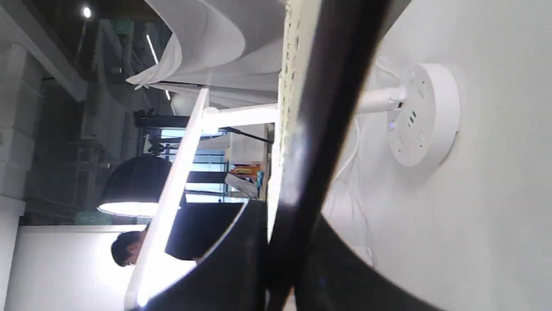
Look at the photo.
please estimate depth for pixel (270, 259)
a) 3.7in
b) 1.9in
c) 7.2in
a) 3.7in
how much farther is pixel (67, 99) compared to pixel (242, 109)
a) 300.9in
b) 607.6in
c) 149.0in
c) 149.0in
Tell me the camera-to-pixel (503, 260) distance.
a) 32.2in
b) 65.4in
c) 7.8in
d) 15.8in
d) 15.8in
